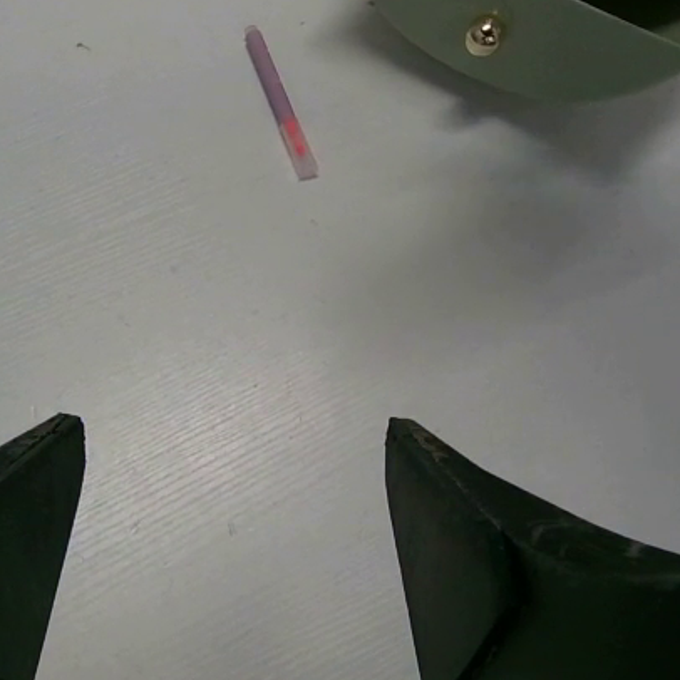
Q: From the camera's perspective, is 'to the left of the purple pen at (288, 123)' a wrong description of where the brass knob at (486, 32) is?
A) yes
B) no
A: A)
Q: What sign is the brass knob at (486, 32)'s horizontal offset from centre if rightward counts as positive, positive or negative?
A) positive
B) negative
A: A)
